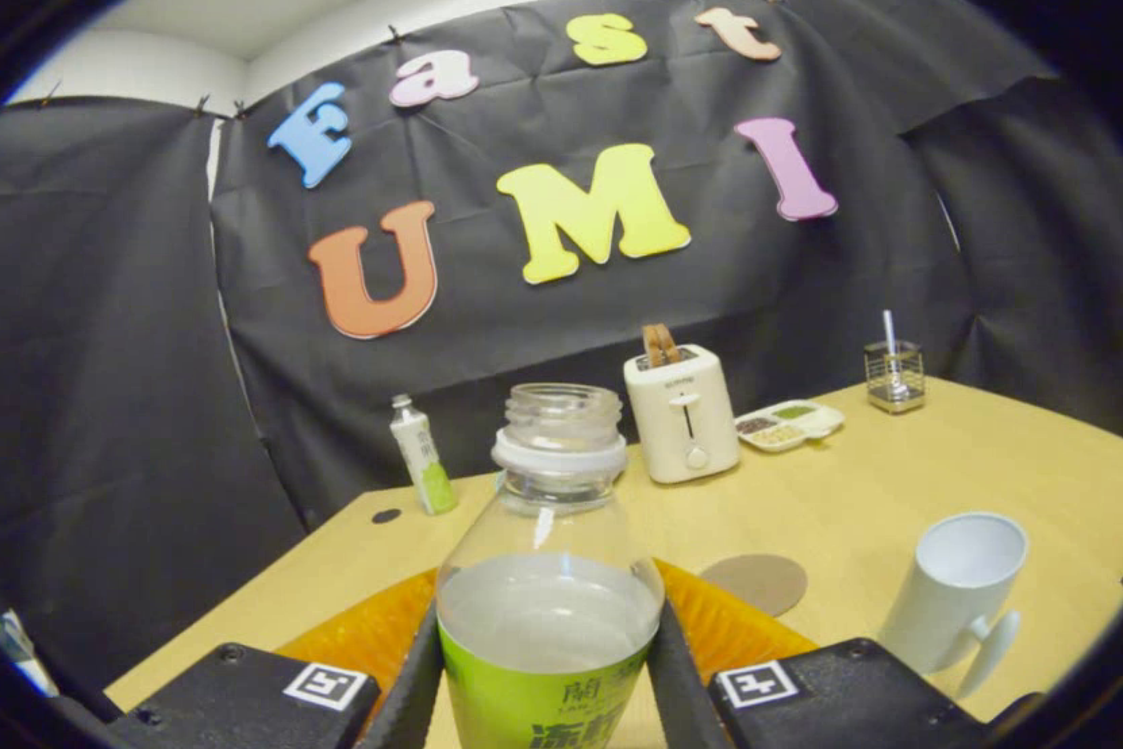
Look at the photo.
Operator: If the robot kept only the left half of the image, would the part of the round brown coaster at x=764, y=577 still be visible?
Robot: no
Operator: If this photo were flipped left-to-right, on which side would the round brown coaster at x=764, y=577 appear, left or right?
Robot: left
